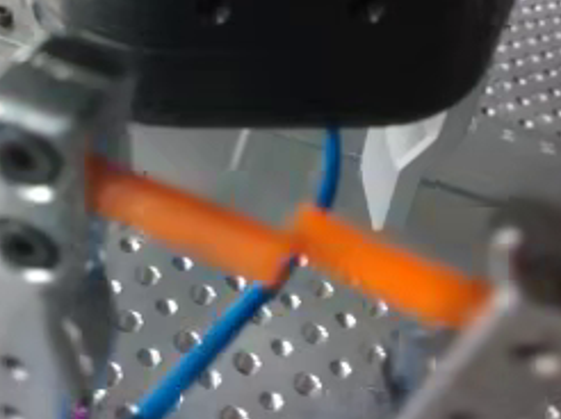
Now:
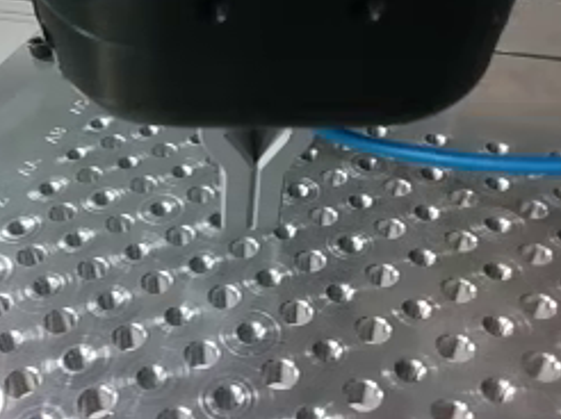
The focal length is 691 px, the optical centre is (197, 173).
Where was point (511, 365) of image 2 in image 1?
out of view
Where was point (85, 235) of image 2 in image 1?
out of view
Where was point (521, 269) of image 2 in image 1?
out of view
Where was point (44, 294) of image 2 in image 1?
out of view
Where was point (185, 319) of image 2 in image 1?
out of view
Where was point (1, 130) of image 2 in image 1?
out of view
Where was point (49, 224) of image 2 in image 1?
out of view
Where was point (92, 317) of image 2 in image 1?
out of view
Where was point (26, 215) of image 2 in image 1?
out of view
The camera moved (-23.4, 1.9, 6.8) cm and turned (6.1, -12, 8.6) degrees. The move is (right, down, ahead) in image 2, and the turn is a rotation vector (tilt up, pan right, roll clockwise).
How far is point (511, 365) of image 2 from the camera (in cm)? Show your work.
In image 1: out of view, so can't triangulate
Depth ≈ 16.8 cm
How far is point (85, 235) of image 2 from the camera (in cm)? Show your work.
In image 1: out of view, so can't triangulate
Depth ≈ 21.5 cm
